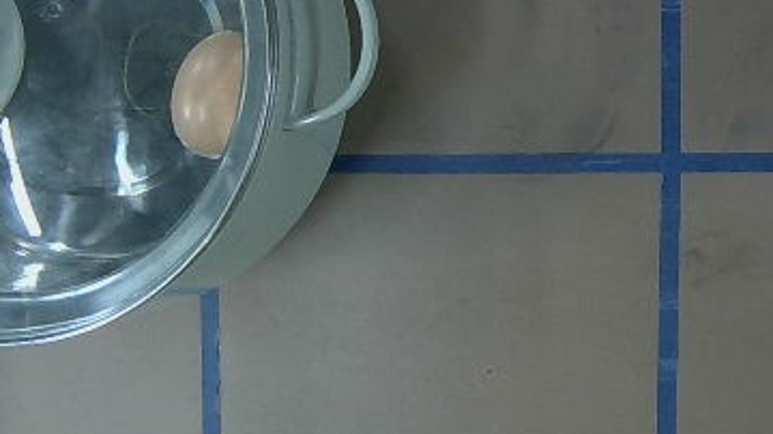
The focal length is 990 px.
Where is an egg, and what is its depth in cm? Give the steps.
Position in the image: (207, 89)
Endpoints: (196, 153), (216, 32)
Size in the image = √((216 - 196)² + (153 - 32)²) = 123 px
Physical size ≈ 5.6 cm
Distance = focal length · physical size / size in the image = 990 · 5.6 / 123 = 45.1 cm
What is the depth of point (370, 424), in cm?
53.0
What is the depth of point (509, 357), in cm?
52.0
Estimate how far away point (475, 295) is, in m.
0.519
